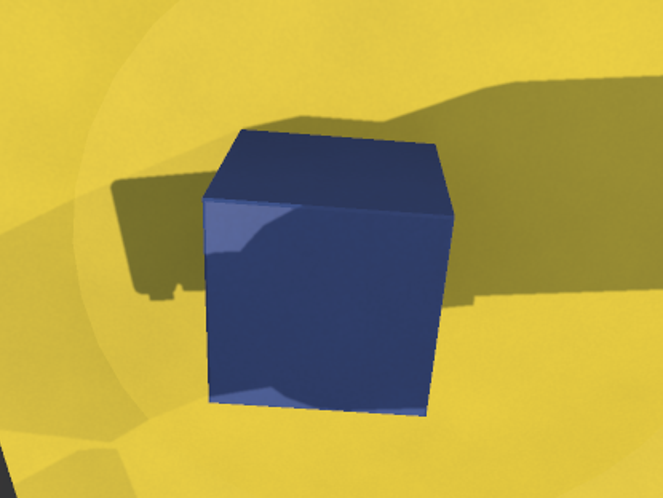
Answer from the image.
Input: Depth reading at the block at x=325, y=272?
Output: about 10.5cm
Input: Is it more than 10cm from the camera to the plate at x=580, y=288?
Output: yes
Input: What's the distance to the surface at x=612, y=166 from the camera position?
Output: about 13.2cm
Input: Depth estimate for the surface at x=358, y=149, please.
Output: about 12.6cm
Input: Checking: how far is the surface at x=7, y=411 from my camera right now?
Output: about 15.3cm
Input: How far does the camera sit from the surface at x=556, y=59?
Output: about 12.5cm
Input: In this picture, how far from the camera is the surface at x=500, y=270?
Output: about 14.2cm
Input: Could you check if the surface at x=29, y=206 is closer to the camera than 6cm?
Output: no
